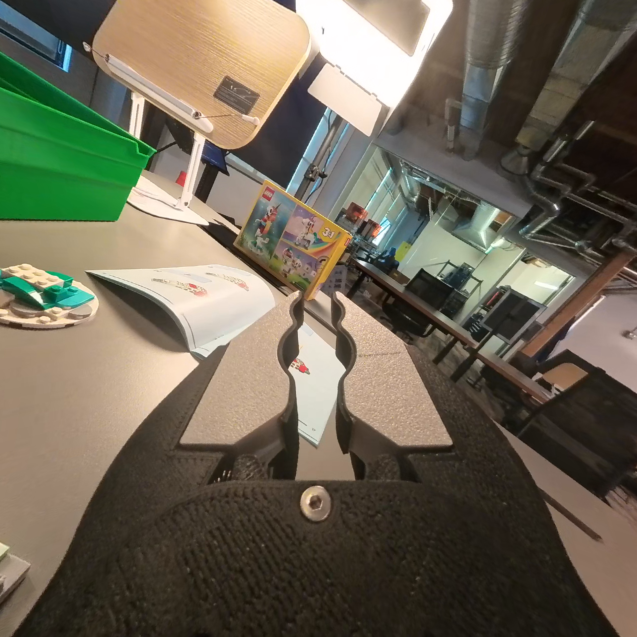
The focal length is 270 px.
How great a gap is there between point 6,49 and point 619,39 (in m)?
4.07

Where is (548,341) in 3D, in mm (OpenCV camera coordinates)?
(3546, 351, 4125)

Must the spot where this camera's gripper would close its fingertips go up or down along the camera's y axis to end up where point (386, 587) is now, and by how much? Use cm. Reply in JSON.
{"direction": "down", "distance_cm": 5.4}

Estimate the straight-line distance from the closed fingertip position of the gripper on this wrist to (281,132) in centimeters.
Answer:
225.6

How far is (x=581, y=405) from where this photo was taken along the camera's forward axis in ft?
4.87

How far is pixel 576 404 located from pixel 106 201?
2155mm

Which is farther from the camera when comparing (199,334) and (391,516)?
(199,334)

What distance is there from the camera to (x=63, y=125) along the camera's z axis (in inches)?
8.71

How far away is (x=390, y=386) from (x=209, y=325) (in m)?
0.20

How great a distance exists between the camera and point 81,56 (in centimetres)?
199.4

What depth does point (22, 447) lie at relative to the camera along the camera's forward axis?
0.375 feet

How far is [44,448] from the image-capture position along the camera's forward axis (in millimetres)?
118

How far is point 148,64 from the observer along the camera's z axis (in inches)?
17.57

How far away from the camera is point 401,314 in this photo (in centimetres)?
283.0

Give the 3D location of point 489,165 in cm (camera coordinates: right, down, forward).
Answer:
(271.8, -243.8, 425.5)

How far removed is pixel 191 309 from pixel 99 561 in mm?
207

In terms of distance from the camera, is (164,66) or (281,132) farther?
(281,132)

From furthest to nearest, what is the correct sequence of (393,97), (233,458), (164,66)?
(393,97)
(164,66)
(233,458)

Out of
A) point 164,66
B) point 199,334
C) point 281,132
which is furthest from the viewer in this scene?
point 281,132

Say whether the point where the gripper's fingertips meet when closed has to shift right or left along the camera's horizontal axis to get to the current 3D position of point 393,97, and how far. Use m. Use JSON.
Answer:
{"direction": "right", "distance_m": 0.155}

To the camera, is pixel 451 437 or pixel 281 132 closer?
pixel 451 437

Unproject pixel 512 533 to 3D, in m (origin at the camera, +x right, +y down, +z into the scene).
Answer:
(0.036, 0.040, 0.049)

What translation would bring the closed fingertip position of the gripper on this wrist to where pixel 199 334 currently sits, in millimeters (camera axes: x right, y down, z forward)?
(-102, 28, 77)

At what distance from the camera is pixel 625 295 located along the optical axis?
4950 millimetres

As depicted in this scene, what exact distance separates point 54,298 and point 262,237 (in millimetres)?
374

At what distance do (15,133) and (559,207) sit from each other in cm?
532.1

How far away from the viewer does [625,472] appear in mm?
1428
